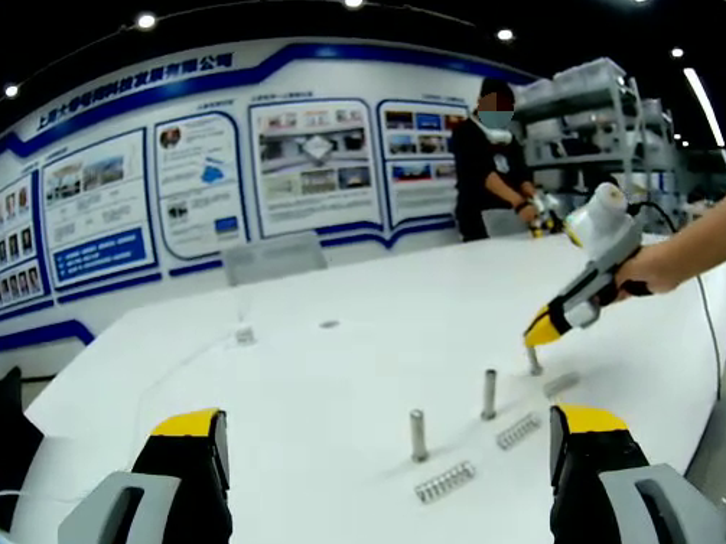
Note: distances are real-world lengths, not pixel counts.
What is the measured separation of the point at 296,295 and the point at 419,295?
357 mm

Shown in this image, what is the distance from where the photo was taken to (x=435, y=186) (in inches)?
101.30

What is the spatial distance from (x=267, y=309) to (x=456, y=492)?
0.663 m

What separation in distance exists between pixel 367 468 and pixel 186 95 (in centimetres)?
257.6

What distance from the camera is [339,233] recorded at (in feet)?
7.846

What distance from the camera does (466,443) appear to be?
0.820 feet

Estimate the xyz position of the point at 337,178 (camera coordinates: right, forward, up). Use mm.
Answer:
(-208, 2299, 728)

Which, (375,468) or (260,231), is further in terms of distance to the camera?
(260,231)

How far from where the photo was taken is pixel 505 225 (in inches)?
58.37

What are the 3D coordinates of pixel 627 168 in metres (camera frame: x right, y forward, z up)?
(1.823, 1.442, 0.728)

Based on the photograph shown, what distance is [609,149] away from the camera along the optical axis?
5.250 ft

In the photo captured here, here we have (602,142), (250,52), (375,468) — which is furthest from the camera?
(250,52)

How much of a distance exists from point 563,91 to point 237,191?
9.038ft

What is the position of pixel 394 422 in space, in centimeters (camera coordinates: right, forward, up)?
(3.2, 30.4, -16.4)

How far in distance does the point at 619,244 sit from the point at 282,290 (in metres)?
0.883

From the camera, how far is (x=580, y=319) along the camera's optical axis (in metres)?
0.256

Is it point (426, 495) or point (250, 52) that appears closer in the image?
point (426, 495)

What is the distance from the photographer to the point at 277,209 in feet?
7.224

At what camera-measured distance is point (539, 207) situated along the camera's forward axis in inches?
47.62

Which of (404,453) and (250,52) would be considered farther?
(250,52)

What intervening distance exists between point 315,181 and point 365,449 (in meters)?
2.198

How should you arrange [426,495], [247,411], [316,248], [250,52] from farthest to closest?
1. [250,52]
2. [316,248]
3. [247,411]
4. [426,495]

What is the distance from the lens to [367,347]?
19.60 inches
